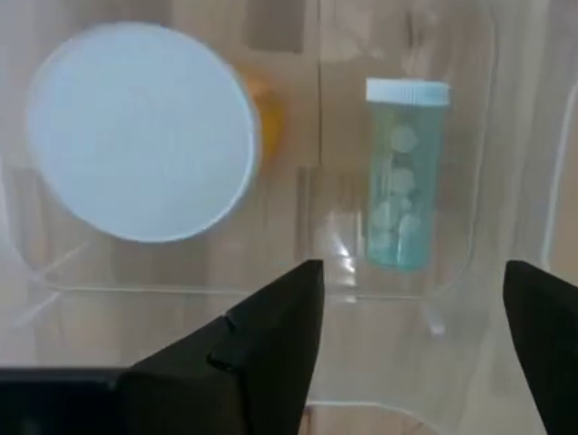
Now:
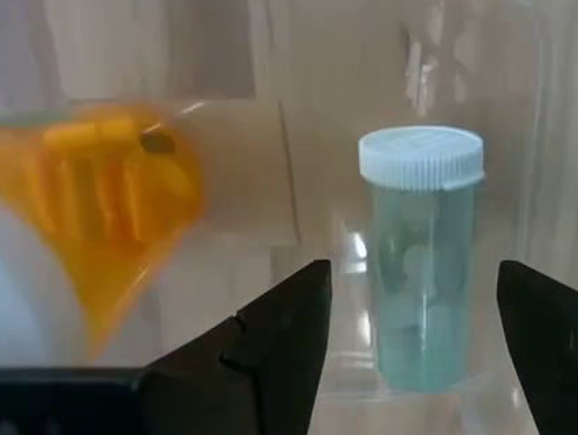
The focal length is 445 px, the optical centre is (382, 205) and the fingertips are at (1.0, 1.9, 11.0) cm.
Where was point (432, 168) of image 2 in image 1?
[412, 90]
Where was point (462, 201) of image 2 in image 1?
[433, 118]
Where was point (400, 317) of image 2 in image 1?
[384, 218]
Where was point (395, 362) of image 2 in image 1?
[377, 250]
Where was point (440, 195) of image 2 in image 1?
[417, 109]
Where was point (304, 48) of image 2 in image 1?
[340, 22]
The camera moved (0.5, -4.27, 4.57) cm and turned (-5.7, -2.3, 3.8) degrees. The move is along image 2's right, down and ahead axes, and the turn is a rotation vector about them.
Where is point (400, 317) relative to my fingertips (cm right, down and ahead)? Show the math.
Match in image 1: (384, 218)
Lens distortion: small
With the camera's turn undone = (384, 218) rotated by (5.7, 2.3, -3.8) degrees = (401, 173)
Disparity in y = 173 - 317 = -144 px
Pixels from centre = 173 - 205 = -32 px
Depth = (focal length · move down - pixels from centre · move ahead) / disparity = (445 · (-4.27) - (-32) · 4.57) / (-144) = (-1900.15 - (-146.24)) / (-144) = -1753.91 / (-144) = 12.2 cm
Right of the camera = (x - centre x) · depth / focal length = (400 - 382) · 12.2 / 445 = 0.5 cm
Down from the camera = (y - centre y) · depth / focal length = (317 - 205) · 12.2 / 445 = 3.1 cm
From the fingertips = (right, down, depth) - fingertips = (0.5, 3.1, 12.2) - (1.0, 1.9, 11.0) = (-0.5, 1.2, 1.2) cm
Would the fingertips close on that exact spot? maybe
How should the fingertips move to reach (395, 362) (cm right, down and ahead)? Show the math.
Match in image 1: (377, 250)
Lens distortion: small
With the camera's turn undone = (377, 250) rotated by (5.7, 2.3, -3.8) degrees = (396, 205)
Disparity in y = 205 - 362 = -157 px
Pixels from centre = 205 - 205 = 0 px
Depth = (focal length · move down - pixels from centre · move ahead) / disparity = (445 · (-4.27) - 0 · 4.57) / (-157) = (-1900.15 - 0) / (-157) = -1900.15 / (-157) = 12.1 cm
Right of the camera = (x - centre x) · depth / focal length = (395 - 382) · 12.1 / 445 = 0.4 cm
Down from the camera = (y - centre y) · depth / focal length = (362 - 205) · 12.1 / 445 = 4.3 cm
From the fingertips = (right, down, depth) - fingertips = (0.4, 4.3, 12.1) - (1.0, 1.9, 11.0) = (-0.6, 2.4, 1.1) cm
Would the fingertips close on that exact spot? no
